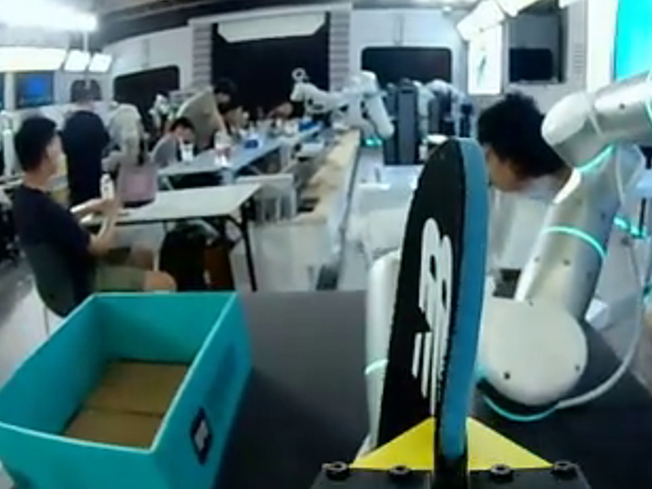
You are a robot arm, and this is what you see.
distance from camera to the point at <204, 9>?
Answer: 18.5 ft.
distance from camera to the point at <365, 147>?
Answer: 13.3 ft.
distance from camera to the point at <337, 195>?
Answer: 10.3 ft.
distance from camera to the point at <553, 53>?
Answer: 15.2 ft.
